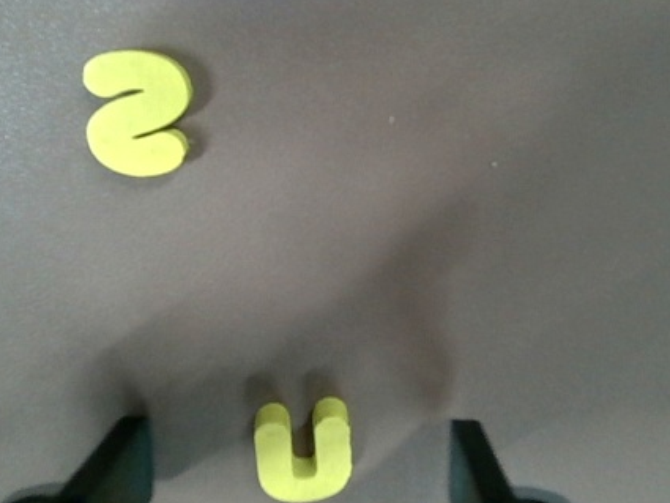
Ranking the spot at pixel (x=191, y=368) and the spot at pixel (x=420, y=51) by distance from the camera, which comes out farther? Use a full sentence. Of the spot at pixel (x=191, y=368) and the spot at pixel (x=420, y=51), the more distant from the viewpoint is the spot at pixel (x=191, y=368).
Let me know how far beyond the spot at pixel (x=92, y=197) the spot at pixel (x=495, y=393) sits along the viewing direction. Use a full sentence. The extra depth of the spot at pixel (x=495, y=393) over the spot at pixel (x=92, y=197) is 24 mm.
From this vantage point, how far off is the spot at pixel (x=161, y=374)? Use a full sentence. The range from the camera to the spot at pixel (x=161, y=374) is 147 mm.
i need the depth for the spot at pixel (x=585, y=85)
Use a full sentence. The camera is separated from the spot at pixel (x=585, y=85) by 132 mm.
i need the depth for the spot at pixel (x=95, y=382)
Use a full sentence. The distance between the lens and the spot at pixel (x=95, y=382) is 147 mm.
